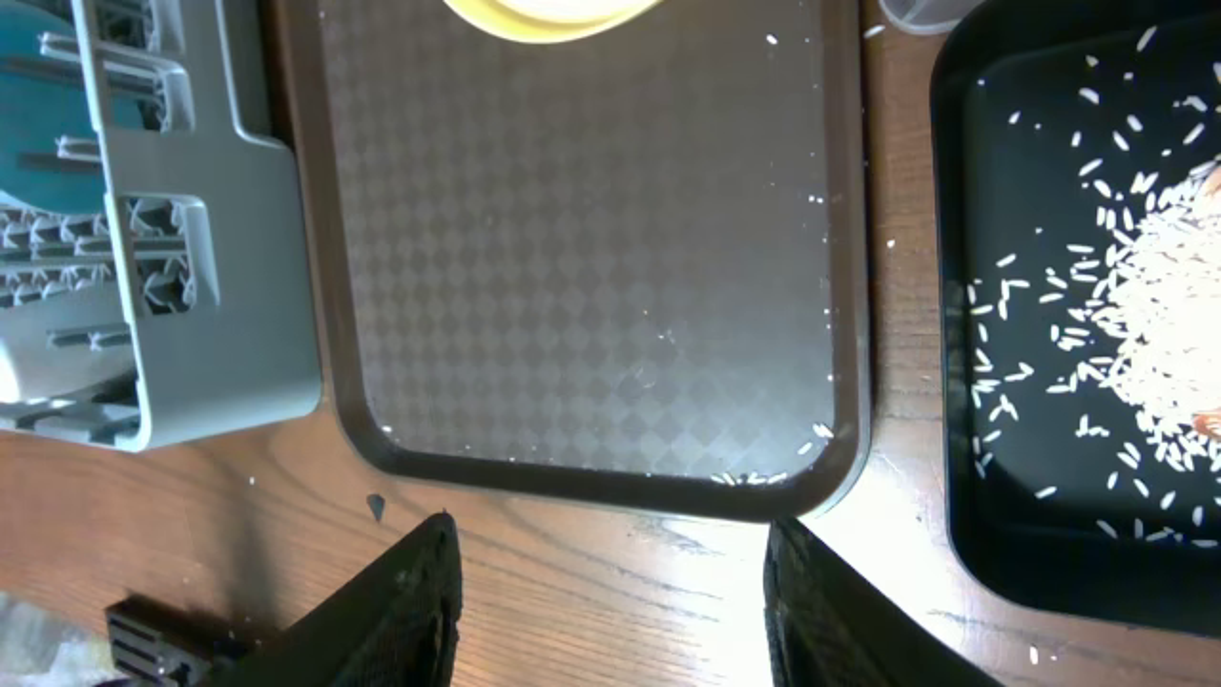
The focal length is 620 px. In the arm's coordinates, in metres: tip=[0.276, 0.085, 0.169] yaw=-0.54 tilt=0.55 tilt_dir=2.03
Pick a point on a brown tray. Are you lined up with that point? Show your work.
Brown tray: at (586, 197)
Spot straight below the gripper: (806, 371)
Gap right in the picture ≈ -0.101 m
Gap up in the picture ≈ 0.072 m
Picture right, in the arm's axes = (cos(yaw), sin(yaw)) = (cos(-0.54), sin(-0.54)) = (0.858, -0.514)
Picture up, in the arm's axes = (-sin(yaw), cos(yaw)) = (0.514, 0.858)
Move = gap right * picture right + gap up * picture up = -0.101 * (0.858, -0.514) + 0.072 * (0.514, 0.858) = (-0.050, 0.114) m
New position = tip + move = (0.276, 0.085) + (-0.050, 0.114) = (0.226, 0.199) m
Length of the move = sqrt((-0.050)^2 + 0.114^2) = 0.124 m
Lined up (within 0.02 m)? 0.124 >= 0.02, so no
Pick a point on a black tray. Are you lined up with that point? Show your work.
Black tray: at (1033, 544)
Spot straight below the gripper: (806, 371)
Gap right in the picture ≈ 0.081 m
Gap up in the picture ≈ -0.056 m
Picture right, in the arm's axes = (cos(yaw), sin(yaw)) = (cos(-0.54), sin(-0.54)) = (0.858, -0.514)
Picture up, in the arm's axes = (-sin(yaw), cos(yaw)) = (0.514, 0.858)
Move = gap right * picture right + gap up * picture up = 0.081 * (0.858, -0.514) + (-0.056) * (0.514, 0.858) = (0.041, -0.090) m
New position = tip + move = (0.276, 0.085) + (0.041, -0.090) = (0.317, -0.005) m
Length of the move = sqrt(0.041^2 + (-0.090)^2) = 0.099 m
Lined up (within 0.02 m)? 0.099 >= 0.02, so no
